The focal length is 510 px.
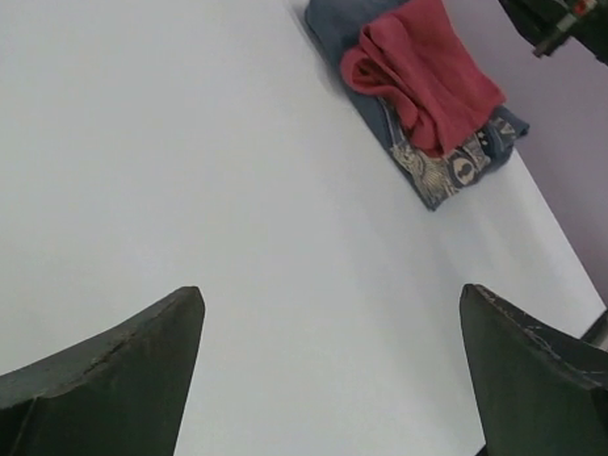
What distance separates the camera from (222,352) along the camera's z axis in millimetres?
372

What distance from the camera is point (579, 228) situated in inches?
28.63

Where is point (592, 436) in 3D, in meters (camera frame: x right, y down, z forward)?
(0.043, 0.031, 0.073)

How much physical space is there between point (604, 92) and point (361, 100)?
34.6 centimetres

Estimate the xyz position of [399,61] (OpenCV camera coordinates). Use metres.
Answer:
(0.097, -0.171, 0.522)

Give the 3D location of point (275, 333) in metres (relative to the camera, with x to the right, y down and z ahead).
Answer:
(-0.023, 0.080, 0.400)

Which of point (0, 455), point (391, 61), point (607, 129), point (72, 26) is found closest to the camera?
point (0, 455)

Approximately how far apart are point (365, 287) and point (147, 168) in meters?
0.21

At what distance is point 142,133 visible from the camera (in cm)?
40.5

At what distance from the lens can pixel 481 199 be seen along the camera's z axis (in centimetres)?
61.9

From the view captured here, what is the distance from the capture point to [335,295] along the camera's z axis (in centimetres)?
44.5

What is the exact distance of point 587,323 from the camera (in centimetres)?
64.2

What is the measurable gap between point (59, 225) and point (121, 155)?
0.07 meters

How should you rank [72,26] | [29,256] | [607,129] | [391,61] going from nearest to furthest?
[29,256] → [72,26] → [391,61] → [607,129]

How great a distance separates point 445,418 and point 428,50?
41.0 centimetres

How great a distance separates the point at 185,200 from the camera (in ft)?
1.32

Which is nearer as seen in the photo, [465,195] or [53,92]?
[53,92]

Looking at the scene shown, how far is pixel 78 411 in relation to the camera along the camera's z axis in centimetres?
8.1

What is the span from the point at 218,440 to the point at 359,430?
4.68 inches

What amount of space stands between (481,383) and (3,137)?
0.34 metres

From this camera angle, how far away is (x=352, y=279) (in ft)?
1.52

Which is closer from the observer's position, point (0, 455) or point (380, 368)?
point (0, 455)
